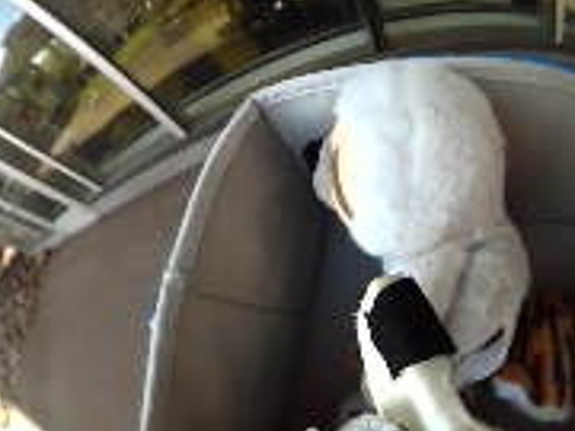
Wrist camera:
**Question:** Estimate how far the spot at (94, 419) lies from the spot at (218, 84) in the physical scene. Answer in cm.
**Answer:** That's roughly 251.5 centimeters.

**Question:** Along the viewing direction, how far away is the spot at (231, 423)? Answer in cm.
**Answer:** It's 10.9 centimeters away.

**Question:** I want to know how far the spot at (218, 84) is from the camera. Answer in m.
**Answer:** I'd say 1.376 meters.

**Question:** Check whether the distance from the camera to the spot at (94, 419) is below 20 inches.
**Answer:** no

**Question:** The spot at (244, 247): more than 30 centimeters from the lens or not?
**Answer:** no

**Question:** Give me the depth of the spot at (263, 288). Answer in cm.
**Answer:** I'd say 14.8 centimeters.

